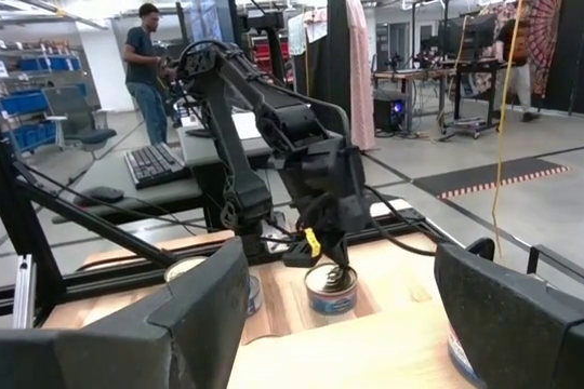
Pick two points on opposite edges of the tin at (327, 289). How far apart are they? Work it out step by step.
Actual span ≈ 7.7 cm
Edge pixels: (307, 289), (356, 289)
Apparent span = 356 − 307 = 49 px
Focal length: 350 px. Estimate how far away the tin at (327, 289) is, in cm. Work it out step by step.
Distance = focal length × actual span ÷ apparent span = 350 × 7.7 ÷ 49 = 55.0 cm
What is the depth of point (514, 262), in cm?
204.9
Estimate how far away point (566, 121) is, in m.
4.878
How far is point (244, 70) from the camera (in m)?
0.562
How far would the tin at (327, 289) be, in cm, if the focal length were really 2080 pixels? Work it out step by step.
Distance = focal length × actual span ÷ apparent span = 2080 × 7.7 ÷ 49 = 326.9 cm
